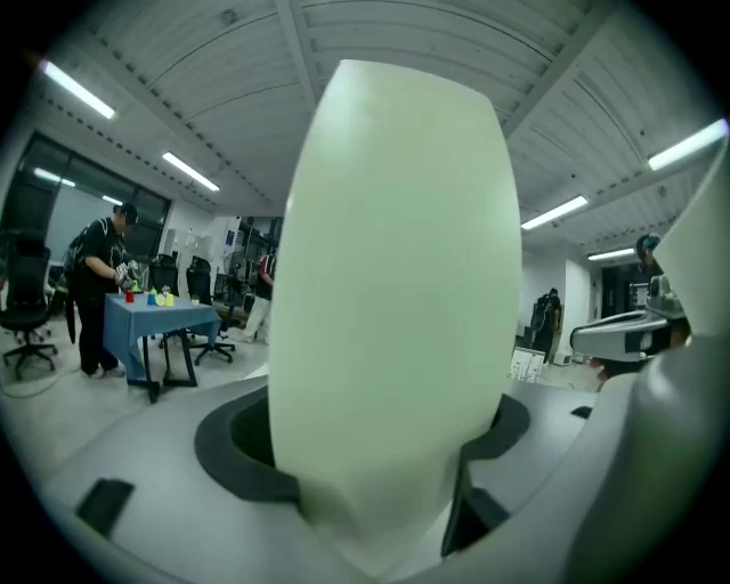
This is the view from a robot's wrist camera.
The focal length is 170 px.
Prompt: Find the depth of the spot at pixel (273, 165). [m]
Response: 2.246 metres

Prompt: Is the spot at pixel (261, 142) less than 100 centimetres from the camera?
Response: no

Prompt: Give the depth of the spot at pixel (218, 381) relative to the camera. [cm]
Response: 121.6 centimetres

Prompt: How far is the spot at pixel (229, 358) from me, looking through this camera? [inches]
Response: 63.7 inches

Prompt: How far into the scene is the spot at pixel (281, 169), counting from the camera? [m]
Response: 2.356 metres

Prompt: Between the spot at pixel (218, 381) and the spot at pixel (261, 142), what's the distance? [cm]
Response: 292.4 centimetres

